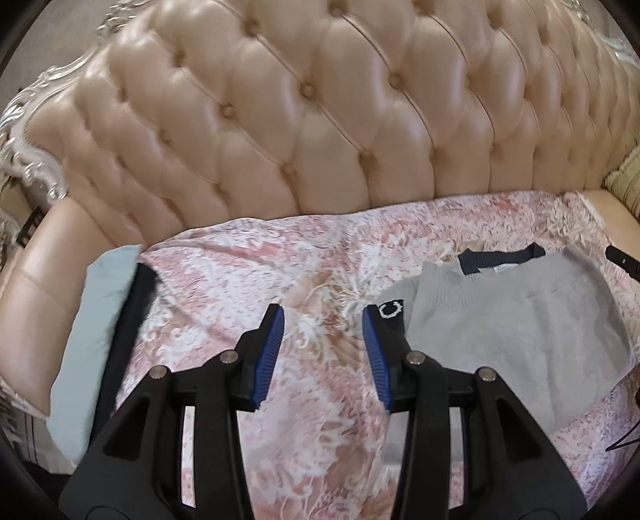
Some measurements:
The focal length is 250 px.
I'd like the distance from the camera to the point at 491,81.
roughly 10.2 in
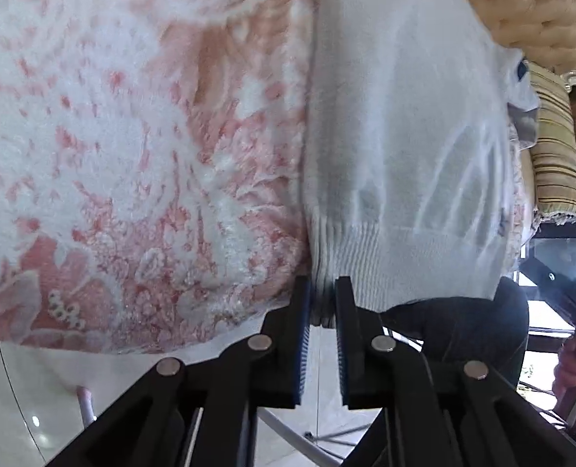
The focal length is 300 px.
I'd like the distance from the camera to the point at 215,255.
roughly 4.9 in
